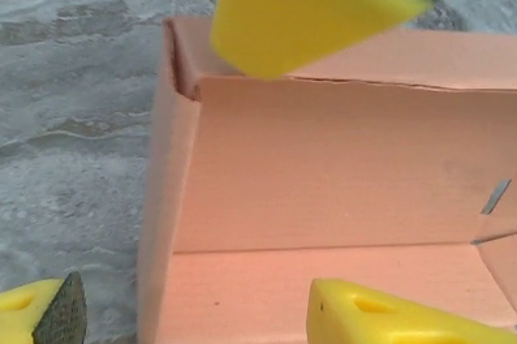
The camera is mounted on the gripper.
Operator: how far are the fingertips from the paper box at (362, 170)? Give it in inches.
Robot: 4.2
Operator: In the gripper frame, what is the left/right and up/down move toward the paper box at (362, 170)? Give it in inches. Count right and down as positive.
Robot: [2.3, 0.9]
